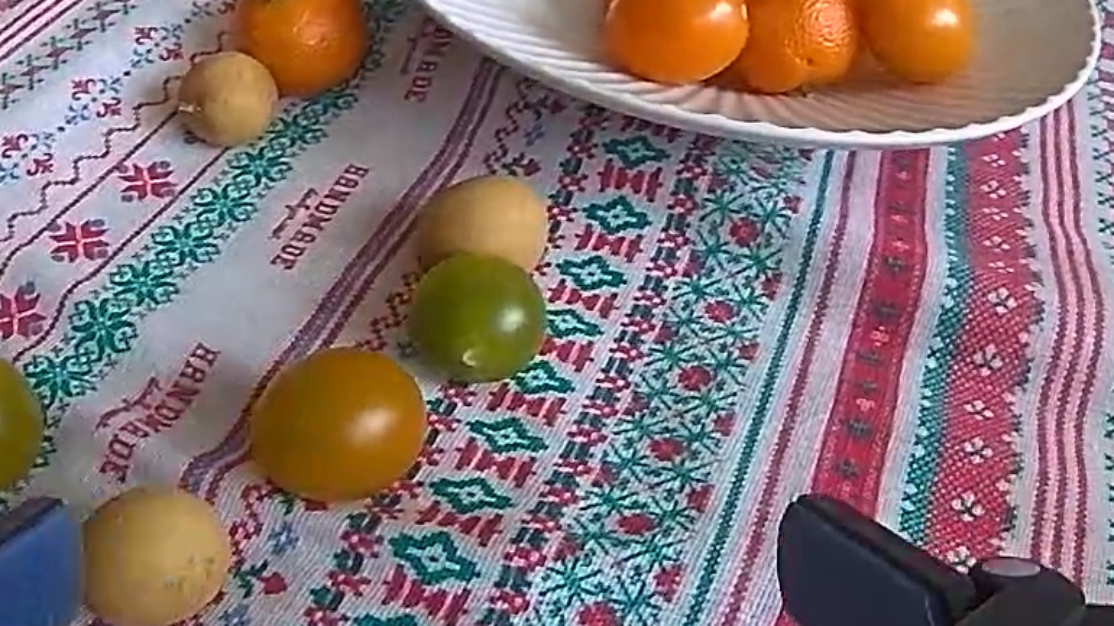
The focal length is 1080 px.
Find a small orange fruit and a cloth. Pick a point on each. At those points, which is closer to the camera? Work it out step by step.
Small orange fruit: at (297, 26), depth ~ 28.6 cm
Cloth: at (1085, 340), depth ~ 21.4 cm
Compare the depths: 21.4 < 28.6
Closer to the camera: cloth
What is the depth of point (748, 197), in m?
0.25
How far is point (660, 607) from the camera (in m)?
0.18
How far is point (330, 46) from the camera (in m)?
0.29
